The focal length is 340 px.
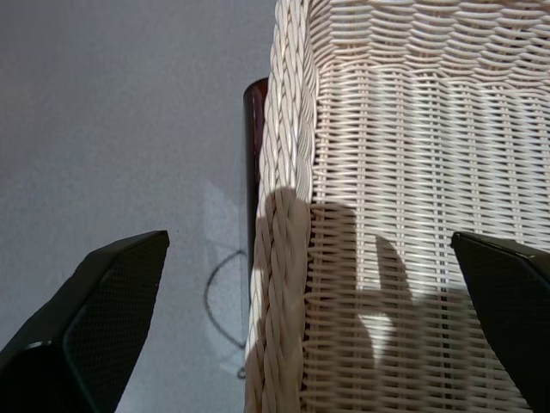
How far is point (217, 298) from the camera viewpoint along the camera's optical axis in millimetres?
539

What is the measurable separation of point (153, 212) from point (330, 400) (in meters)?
0.47

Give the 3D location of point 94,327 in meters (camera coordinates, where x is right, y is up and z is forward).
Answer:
(-0.037, -0.025, 0.070)

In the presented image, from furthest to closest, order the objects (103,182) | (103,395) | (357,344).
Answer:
(103,182)
(357,344)
(103,395)

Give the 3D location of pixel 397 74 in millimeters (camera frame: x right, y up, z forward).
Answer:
(75, 81, 200)

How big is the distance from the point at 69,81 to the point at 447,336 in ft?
2.43

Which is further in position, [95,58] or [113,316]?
[95,58]

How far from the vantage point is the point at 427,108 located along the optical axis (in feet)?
0.67

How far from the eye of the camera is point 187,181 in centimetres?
57.9

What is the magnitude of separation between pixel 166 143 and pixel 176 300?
10.70 inches

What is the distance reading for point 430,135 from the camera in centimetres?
20.3

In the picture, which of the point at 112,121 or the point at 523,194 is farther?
the point at 112,121

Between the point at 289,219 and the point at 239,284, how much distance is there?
16.77 inches

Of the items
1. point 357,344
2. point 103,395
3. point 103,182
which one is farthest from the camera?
point 103,182

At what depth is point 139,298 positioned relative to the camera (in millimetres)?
90

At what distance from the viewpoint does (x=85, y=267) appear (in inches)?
3.13

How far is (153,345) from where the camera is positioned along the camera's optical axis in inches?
20.99

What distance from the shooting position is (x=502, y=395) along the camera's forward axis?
173 mm

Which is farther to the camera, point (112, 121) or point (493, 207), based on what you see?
point (112, 121)

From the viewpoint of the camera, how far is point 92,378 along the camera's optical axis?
0.07 metres

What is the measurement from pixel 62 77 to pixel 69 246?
1.090 feet

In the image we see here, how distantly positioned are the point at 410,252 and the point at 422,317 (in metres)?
0.04

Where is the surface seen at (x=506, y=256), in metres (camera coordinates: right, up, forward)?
(0.059, -0.012, 0.084)
